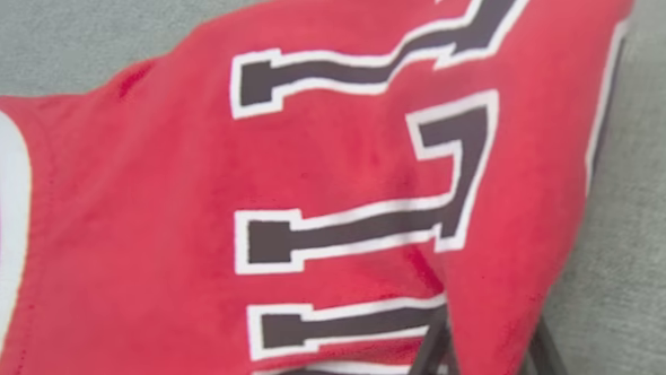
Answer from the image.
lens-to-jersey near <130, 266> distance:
122 mm
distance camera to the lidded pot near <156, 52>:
not found
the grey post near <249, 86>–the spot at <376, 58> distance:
not in frame
